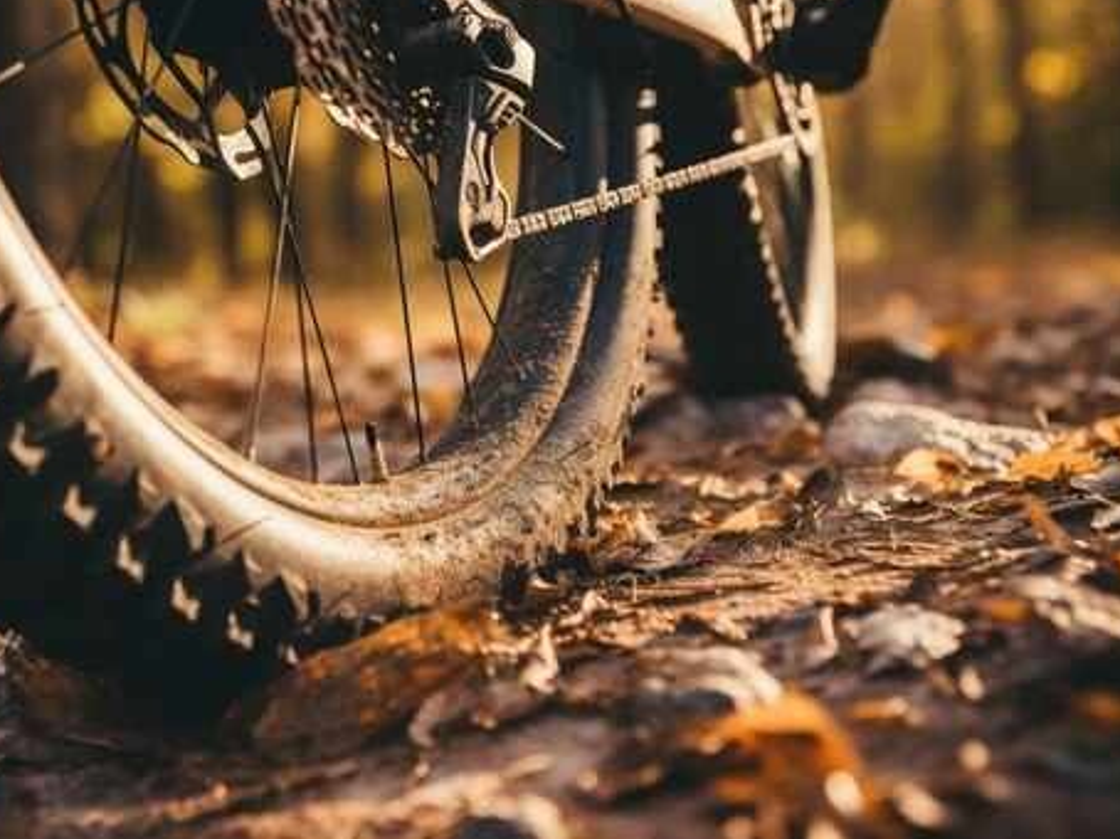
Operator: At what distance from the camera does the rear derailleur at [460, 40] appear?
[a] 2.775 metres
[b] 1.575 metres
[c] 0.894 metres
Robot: [c] 0.894 metres
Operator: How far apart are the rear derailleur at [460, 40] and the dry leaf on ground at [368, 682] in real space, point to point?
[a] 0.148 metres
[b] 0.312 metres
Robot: [b] 0.312 metres
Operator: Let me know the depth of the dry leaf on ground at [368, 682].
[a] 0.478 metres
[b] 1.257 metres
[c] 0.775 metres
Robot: [c] 0.775 metres
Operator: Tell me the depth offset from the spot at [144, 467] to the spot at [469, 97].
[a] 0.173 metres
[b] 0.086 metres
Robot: [a] 0.173 metres
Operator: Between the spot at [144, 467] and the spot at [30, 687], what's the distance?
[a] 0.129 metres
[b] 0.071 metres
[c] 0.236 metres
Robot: [a] 0.129 metres
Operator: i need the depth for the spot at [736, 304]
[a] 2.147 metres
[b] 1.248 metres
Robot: [b] 1.248 metres
